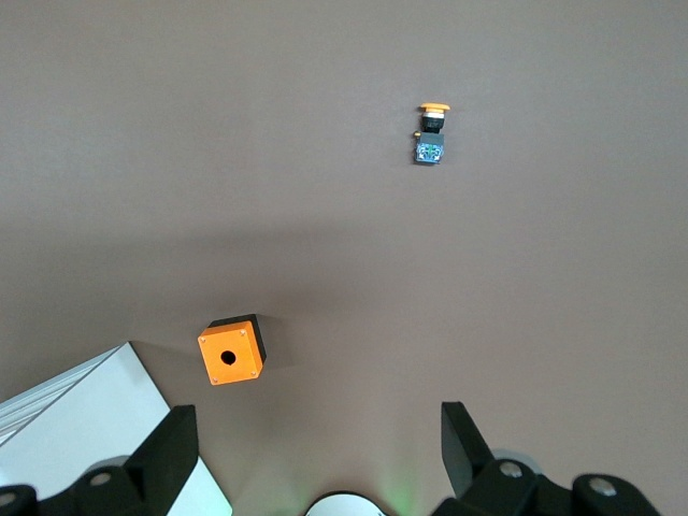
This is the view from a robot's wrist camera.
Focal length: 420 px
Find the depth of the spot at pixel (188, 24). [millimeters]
~554 mm.

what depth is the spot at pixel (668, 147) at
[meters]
~0.582 m.

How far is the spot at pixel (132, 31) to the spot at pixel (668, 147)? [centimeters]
~75.9 cm.

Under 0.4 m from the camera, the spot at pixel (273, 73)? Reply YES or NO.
NO.

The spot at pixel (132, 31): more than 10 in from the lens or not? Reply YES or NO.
YES.

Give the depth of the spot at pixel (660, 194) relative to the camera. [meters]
~0.597 m.

